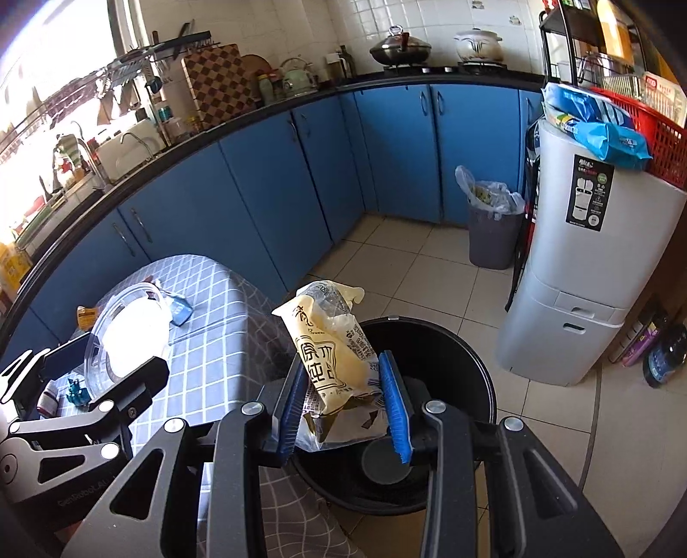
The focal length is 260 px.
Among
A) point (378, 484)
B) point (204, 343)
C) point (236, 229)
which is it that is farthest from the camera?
point (236, 229)

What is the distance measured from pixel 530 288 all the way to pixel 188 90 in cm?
162.4

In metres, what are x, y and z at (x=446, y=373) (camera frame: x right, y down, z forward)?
(0.133, 0.106, 0.311)

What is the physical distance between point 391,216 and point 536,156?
1.043m

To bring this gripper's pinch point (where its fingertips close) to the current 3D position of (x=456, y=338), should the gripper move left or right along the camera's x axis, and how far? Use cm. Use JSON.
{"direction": "right", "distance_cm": 12.5}

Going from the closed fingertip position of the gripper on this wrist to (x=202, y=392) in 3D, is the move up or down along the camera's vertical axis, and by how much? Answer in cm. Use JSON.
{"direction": "down", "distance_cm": 6.1}

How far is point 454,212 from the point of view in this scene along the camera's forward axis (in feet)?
3.964

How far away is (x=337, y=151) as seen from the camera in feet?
3.815

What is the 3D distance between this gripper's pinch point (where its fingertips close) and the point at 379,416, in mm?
33

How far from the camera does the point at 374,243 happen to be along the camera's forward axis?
4.411 ft

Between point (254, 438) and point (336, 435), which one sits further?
point (336, 435)

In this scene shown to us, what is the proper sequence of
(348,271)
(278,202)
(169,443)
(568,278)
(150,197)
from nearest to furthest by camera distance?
(169,443) < (568,278) < (150,197) < (278,202) < (348,271)

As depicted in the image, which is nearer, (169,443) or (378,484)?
(169,443)

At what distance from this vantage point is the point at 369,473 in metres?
0.352

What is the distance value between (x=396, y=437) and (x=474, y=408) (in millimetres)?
238

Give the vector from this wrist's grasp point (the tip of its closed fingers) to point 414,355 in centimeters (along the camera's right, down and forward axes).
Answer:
(9.4, 4.9, 20.5)

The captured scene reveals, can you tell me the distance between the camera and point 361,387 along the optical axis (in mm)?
102

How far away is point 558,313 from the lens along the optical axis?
479 millimetres

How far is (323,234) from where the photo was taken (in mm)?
1252

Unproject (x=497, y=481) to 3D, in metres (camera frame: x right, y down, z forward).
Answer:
(0.044, 0.054, 0.050)

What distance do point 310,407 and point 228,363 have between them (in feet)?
0.558

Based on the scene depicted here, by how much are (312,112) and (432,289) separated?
919 millimetres

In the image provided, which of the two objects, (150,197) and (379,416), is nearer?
(379,416)

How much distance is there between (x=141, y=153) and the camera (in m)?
0.761

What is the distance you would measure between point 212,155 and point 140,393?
82.1 centimetres

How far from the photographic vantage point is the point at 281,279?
1099 mm

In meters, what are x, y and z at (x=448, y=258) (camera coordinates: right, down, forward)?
(0.485, -0.153, 1.153)
